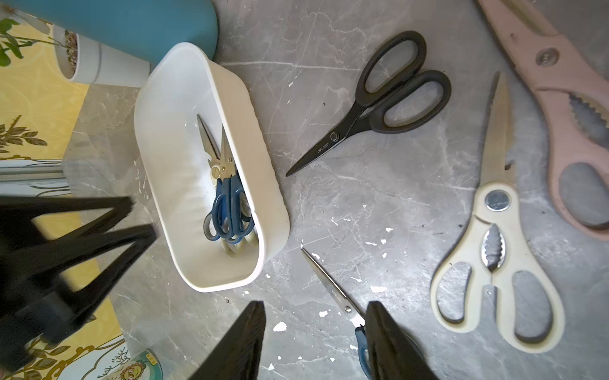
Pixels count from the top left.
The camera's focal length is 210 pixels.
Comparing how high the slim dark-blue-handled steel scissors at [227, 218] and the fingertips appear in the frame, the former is higher.
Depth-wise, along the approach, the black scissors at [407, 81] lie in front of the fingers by 14 cm.
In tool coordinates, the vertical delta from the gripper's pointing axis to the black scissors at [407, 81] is 8 cm up.
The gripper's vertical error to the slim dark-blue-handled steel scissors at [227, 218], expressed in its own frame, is 6 cm down.
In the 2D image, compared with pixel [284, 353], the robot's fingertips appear higher.
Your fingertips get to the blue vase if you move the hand 17 cm left, 13 cm up and 19 cm forward.
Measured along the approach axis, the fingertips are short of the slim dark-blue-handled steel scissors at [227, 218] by 16 cm.
